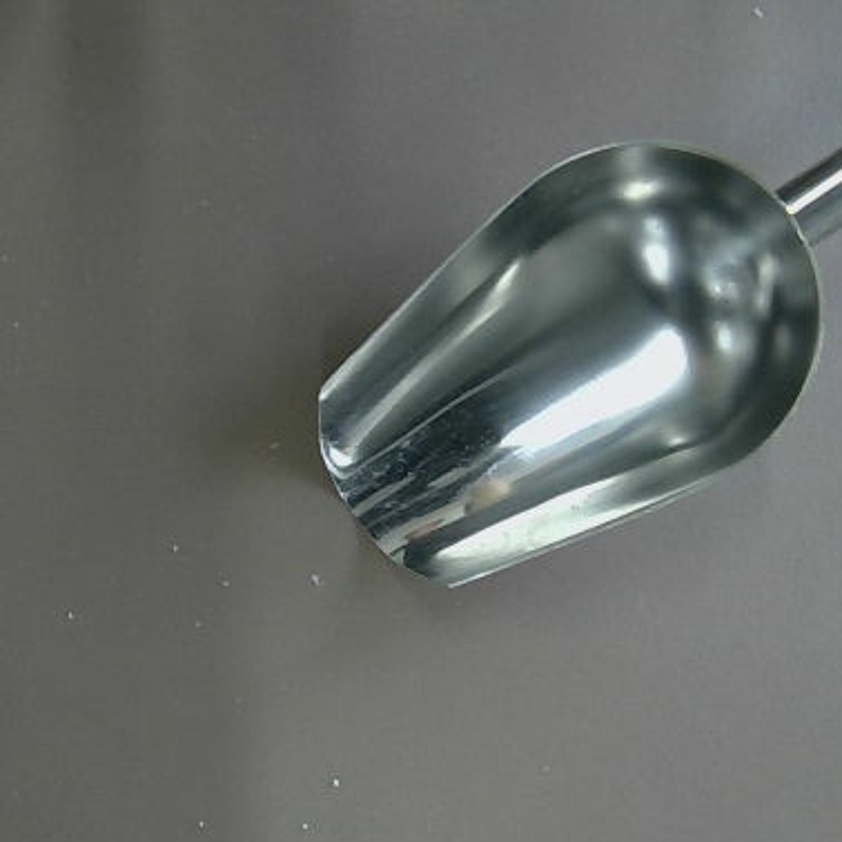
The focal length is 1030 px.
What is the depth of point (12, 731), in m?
0.312
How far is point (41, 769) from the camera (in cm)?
31.3
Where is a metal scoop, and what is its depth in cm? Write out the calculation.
Pixel: (613, 341)
Edges: (619, 145), (809, 364)
Size in pixels = sqrt((809 - 619)^2 + (364 - 145)^2) = 290 px
Actual size ≈ 8.1 cm
Depth = focal length * actual size / size in pixels = 1030 * 8.1 / 290 = 28.8 cm
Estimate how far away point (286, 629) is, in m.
0.316
